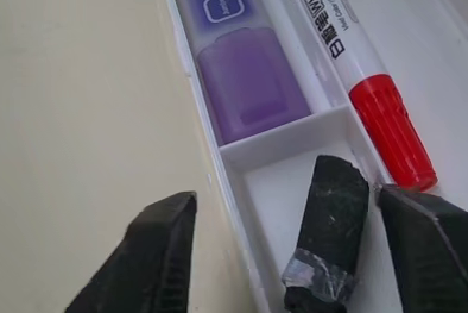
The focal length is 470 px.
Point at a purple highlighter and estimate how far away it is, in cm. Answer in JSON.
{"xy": [253, 94], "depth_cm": 13.3}
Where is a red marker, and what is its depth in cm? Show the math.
Location: (374, 95)
Edge pixels: (326, 47), (363, 28)
Size in pixels = sqrt((363 - 326)**2 + (47 - 28)**2) = 42 px
Real size ~ 1.2 cm
Distance = focal length * real size / size in pixels = 470 * 1.2 / 42 = 13.4 cm
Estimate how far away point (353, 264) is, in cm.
10.7
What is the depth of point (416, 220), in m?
0.081
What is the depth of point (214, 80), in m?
0.139
